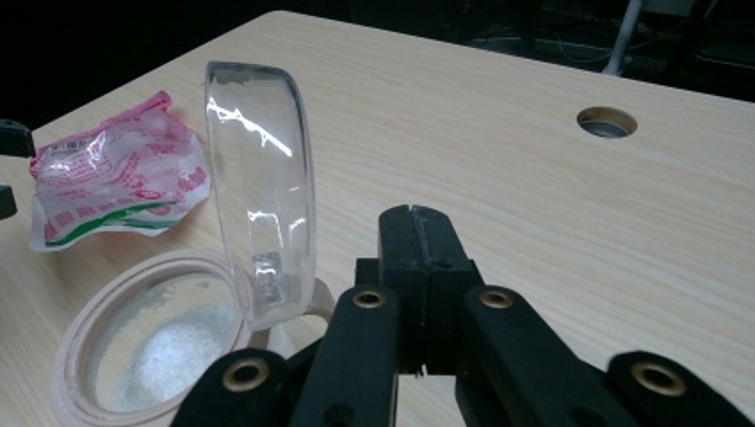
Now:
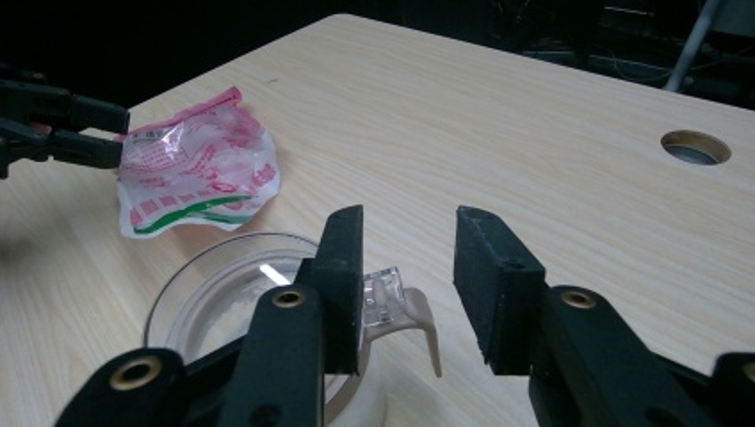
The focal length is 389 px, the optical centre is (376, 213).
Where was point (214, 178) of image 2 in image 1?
[140, 186]
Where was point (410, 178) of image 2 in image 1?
[340, 171]
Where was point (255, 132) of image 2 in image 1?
[184, 136]
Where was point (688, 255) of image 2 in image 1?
[597, 224]
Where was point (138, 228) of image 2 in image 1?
[50, 241]
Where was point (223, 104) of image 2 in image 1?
[151, 109]
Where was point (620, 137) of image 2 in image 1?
[540, 117]
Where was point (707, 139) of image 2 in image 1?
[618, 114]
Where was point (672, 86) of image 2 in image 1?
[612, 66]
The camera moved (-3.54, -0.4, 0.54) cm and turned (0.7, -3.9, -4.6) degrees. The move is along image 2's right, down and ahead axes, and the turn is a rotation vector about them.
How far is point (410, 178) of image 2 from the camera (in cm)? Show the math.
In image 1: (340, 171)
Lens distortion: small
Corrected for the turn = (340, 171) rotated by (-0.7, 3.9, 4.6) degrees = (370, 174)
Parallax in x = 370 − 410 = -40 px
Pixels from centre = 370 − 376 = -6 px
Depth = (focal length × move right − pixels from centre × move ahead) ÷ parallax = (389 × (-3.54) − (-6) × 0.54) ÷ (-40) = (-1377.06 − (-3.24)) ÷ (-40) = -1373.82 ÷ (-40) = 34.3 cm
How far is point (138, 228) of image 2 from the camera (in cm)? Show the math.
In image 1: (50, 241)
Lens distortion: small
Corrected for the turn = (50, 241) rotated by (-0.7, 3.9, 4.6) degrees = (91, 220)
Parallax in x = 91 − 138 = -47 px
Pixels from centre = 91 − 376 = -285 px
Depth = (focal length × move right − pixels from centre × move ahead) ÷ parallax = (389 × (-3.54) − (-285) × 0.54) ÷ (-47) = (-1377.06 − (-153.9)) ÷ (-47) = -1223.16 ÷ (-47) = 26.0 cm
